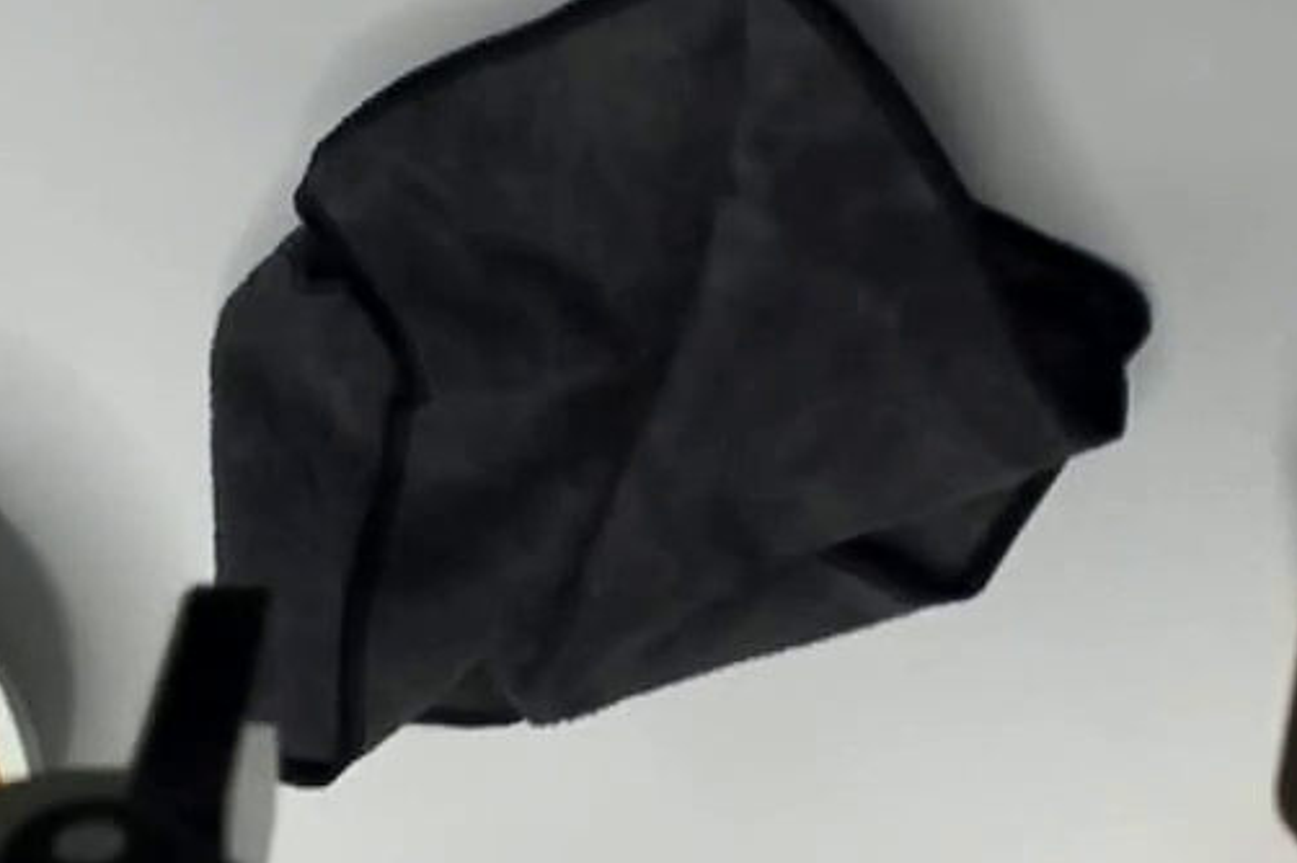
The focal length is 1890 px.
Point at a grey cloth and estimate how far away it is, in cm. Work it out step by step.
Location: (662, 388)
Edge pixels: (553, 14), (748, 656)
Size in the image = √((748 − 553)² + (656 − 14)²) = 671 px
Physical size ≈ 14.9 cm
Depth = focal length × physical size / size in the image = 1890 × 14.9 / 671 = 42.0 cm
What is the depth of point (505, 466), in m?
0.42
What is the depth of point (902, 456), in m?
0.40
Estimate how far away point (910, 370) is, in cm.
38.9
